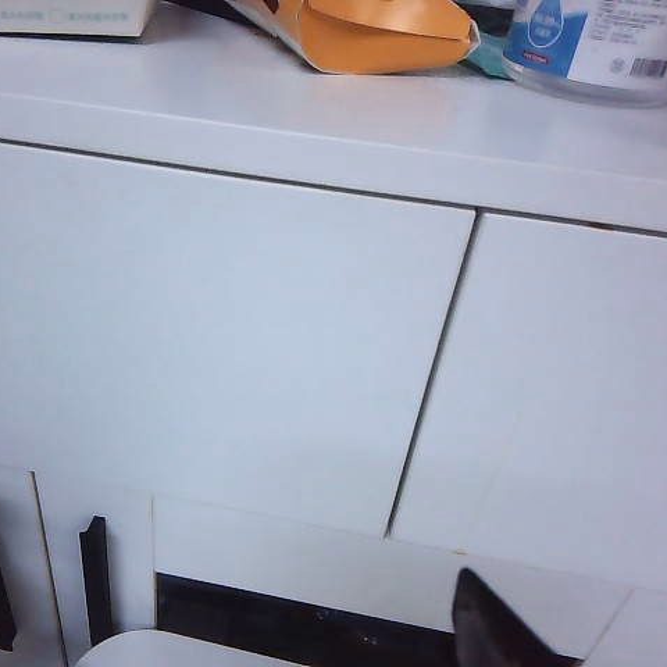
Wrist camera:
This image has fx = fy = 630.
[INFO] forward fingertip travel left to the bottle label near x=628, y=45: 0.24 m.
[INFO] wrist-cam fingertip alignment to the bottle label near x=628, y=45: Right: 0.16 m / up: 0.04 m.
